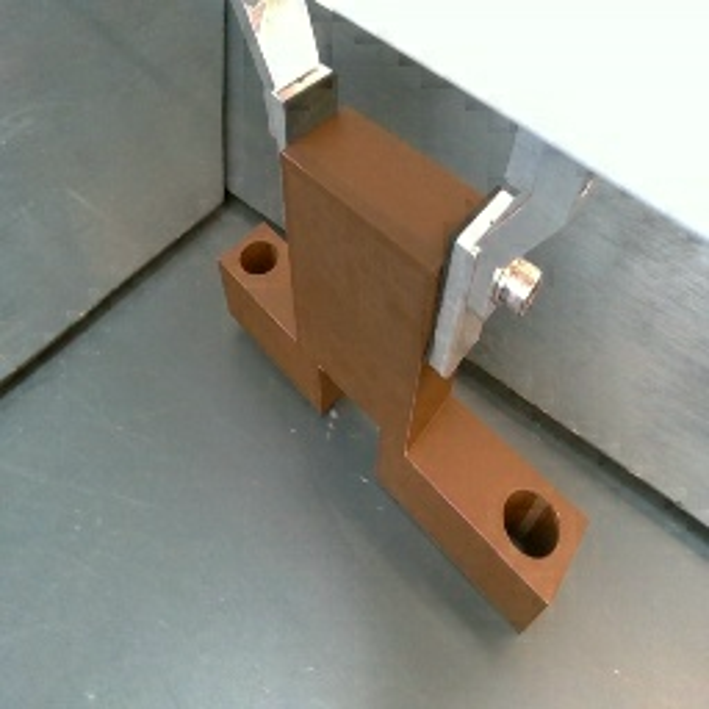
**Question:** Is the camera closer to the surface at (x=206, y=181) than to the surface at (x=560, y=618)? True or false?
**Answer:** False.

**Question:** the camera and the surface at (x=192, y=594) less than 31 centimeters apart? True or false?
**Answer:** True.

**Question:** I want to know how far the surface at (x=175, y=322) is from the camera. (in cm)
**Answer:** Roughly 24.4 centimeters.

